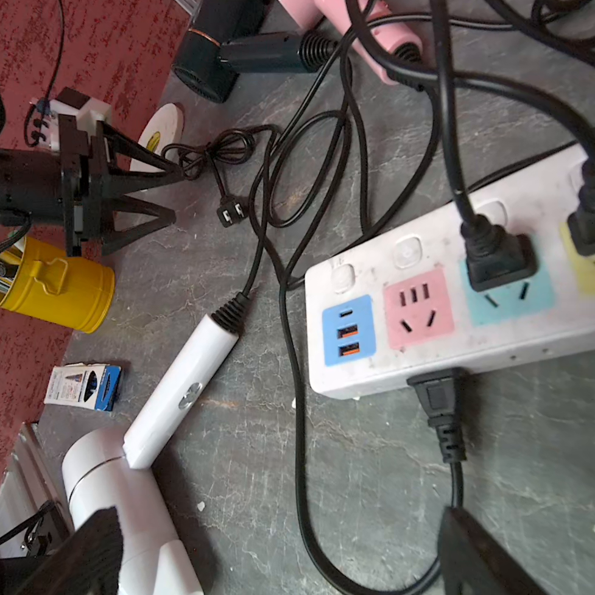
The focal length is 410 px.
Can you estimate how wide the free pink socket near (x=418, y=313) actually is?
roughly 0.033 m
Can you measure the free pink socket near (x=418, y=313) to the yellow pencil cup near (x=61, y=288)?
roughly 0.454 m
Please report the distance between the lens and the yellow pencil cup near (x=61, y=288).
roughly 0.508 m
